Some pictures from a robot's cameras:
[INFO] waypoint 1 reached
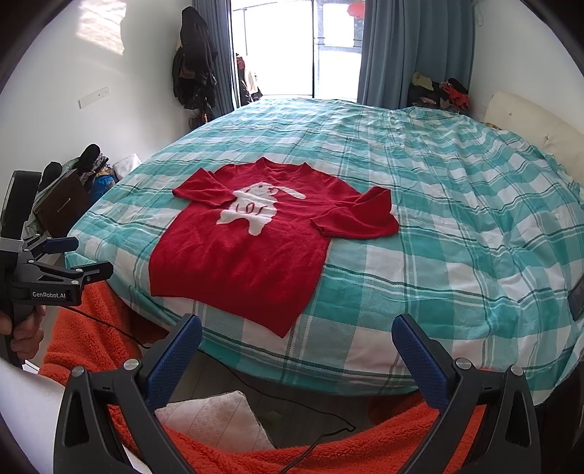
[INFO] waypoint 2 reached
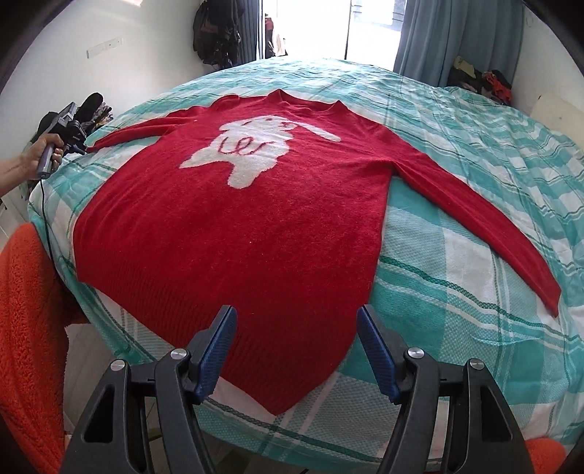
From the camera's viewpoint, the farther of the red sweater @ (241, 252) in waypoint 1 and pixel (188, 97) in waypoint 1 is pixel (188, 97) in waypoint 1.
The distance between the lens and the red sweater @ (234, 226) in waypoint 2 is 0.175m.
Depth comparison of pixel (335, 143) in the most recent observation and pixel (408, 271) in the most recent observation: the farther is pixel (335, 143) in the most recent observation.
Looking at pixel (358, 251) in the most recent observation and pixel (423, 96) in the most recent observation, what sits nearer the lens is pixel (358, 251) in the most recent observation.
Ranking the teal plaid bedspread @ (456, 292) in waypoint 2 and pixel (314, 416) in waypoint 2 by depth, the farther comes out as the teal plaid bedspread @ (456, 292) in waypoint 2.
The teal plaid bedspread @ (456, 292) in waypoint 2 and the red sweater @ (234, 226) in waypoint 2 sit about 0.197m from each other.
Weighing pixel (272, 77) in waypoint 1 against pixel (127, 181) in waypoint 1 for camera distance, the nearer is pixel (127, 181) in waypoint 1.
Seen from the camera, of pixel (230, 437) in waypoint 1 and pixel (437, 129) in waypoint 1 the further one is pixel (437, 129) in waypoint 1.
